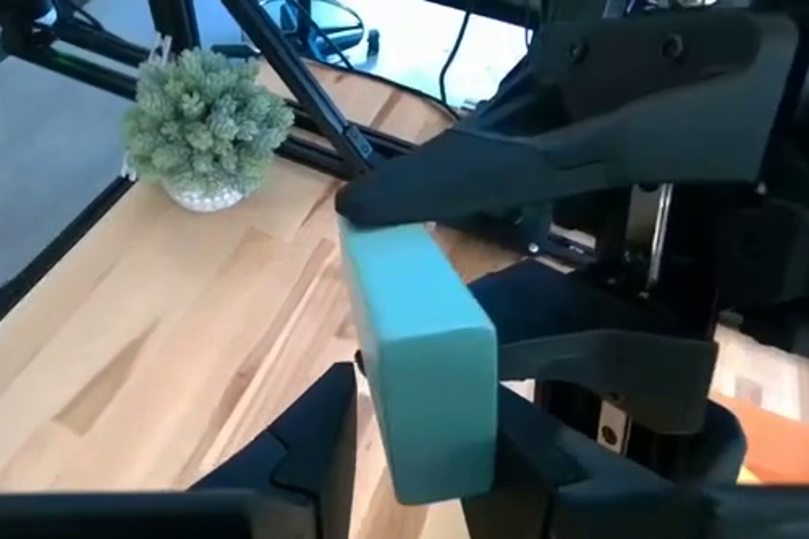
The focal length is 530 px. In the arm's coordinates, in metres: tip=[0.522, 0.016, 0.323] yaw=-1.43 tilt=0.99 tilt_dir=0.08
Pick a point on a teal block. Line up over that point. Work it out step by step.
Teal block: pixel (423, 360)
Where the gripper would land: (404, 381)
Offset right in the image ≈ -0.004 m
Offset up in the image ≈ -0.016 m (measured in the arm's xy plane; from this camera angle, the point appears above the landing spot)
Image right, in the arm's axes = (cos(yaw), sin(yaw)) = (cos(-1.43), sin(-1.43)) = (0.140, -0.990)
Image up, in the arm's axes = (-sin(yaw), cos(yaw)) = (0.990, 0.140)
Move = offset right · image right + offset up · image up = -0.004 · (0.140, -0.990) + (-0.016) · (0.990, 0.140) = (-0.016, 0.002) m
New position = tip + move = (0.522, 0.016) + (-0.016, 0.002) = (0.506, 0.018) m
Distance to move = √((-0.016)² + 0.002²) = 0.016 m
Lined up to begin with (within 0.02 m)? 0.016 < 0.02, so yes
